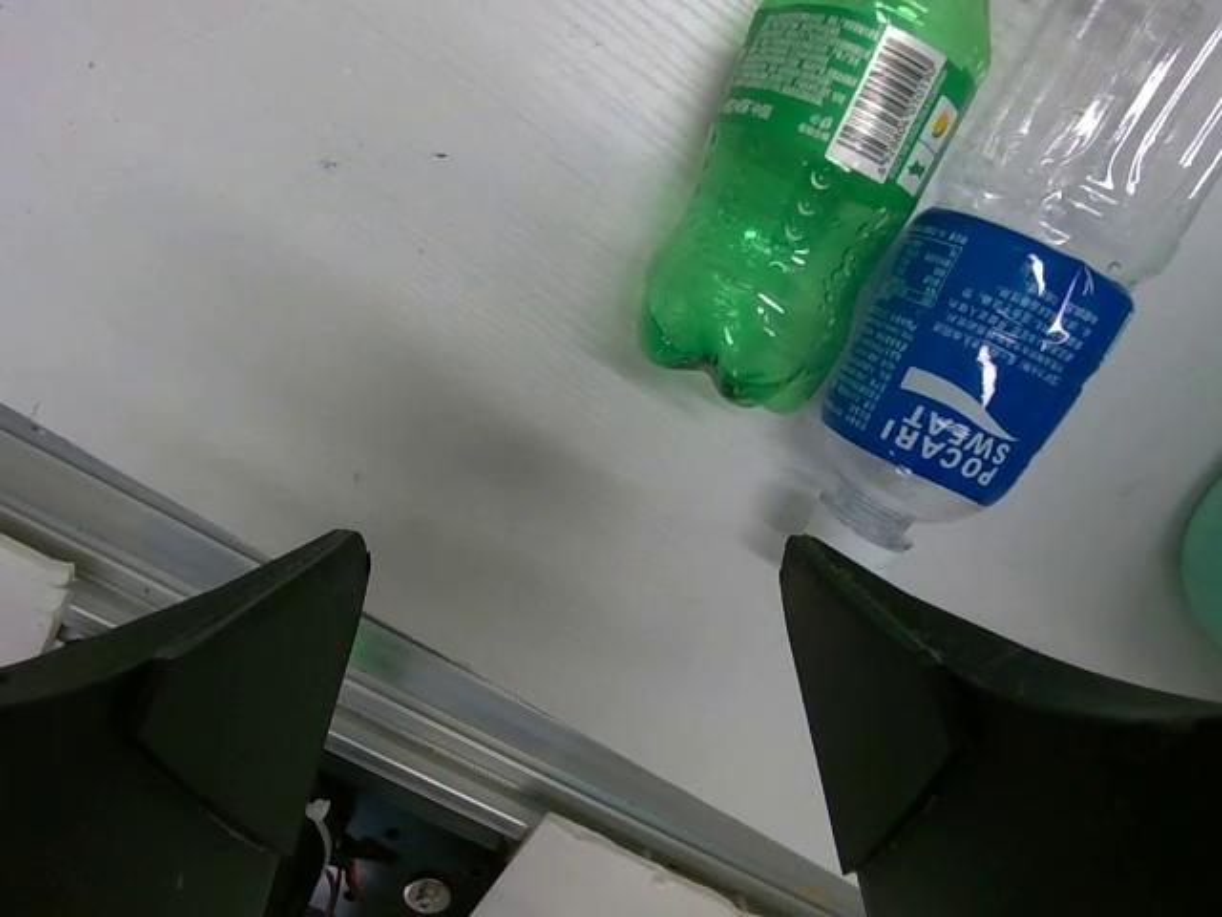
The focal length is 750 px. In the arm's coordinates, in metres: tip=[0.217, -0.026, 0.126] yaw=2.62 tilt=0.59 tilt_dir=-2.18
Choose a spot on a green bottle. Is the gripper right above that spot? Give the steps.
Green bottle: pixel (850, 90)
Going straight down, the gripper lands at: (564, 415)
Error right in the picture ≈ 0.067 m
Error up in the picture ≈ 0.092 m
Picture right, in the arm's axes = (cos(yaw), sin(yaw)) = (cos(2.62), sin(2.62)) = (-0.867, 0.498)
Picture up, in the arm's axes = (-sin(yaw), cos(yaw)) = (-0.498, -0.867)
Move = error right × picture right + error up × picture up = 0.067 × (-0.867, 0.498) + 0.092 × (-0.498, -0.867) = (-0.104, -0.046) m
Target = tip + move = (0.217, -0.026) + (-0.104, -0.046) = (0.113, -0.072) m
Length of the move = √((-0.104)² + (-0.046)²) = 0.114 m
Lined up (within 0.02 m)? 0.114 ≥ 0.02, so no
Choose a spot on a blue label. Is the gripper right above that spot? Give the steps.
Blue label: pixel (990, 325)
Going straight down, the gripper lands at: (564, 415)
Error right in the picture ≈ 0.113 m
Error up in the picture ≈ 0.037 m
Picture right, in the arm's axes = (cos(yaw), sin(yaw)) = (cos(2.62), sin(2.62)) = (-0.867, 0.498)
Picture up, in the arm's axes = (-sin(yaw), cos(yaw)) = (-0.498, -0.867)
Move = error right × picture right + error up × picture up = 0.113 × (-0.867, 0.498) + 0.037 × (-0.498, -0.867) = (-0.116, 0.024) m
Target = tip + move = (0.217, -0.026) + (-0.116, 0.024) = (0.101, -0.002) m
Length of the move = √((-0.116)² + 0.024²) = 0.118 m
Lined up (within 0.02 m)? 0.118 ≥ 0.02, so no
